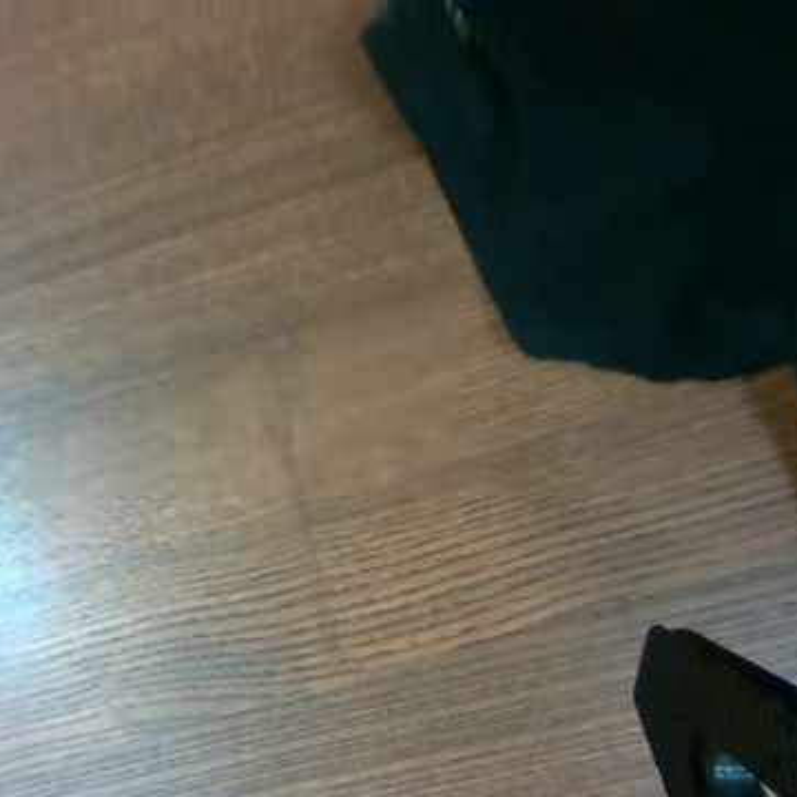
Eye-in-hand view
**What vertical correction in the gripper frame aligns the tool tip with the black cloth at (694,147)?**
2.1in up

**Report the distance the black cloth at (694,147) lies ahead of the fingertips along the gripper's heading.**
Approx. 5.2in

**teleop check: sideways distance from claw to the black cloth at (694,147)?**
4.1in to the right

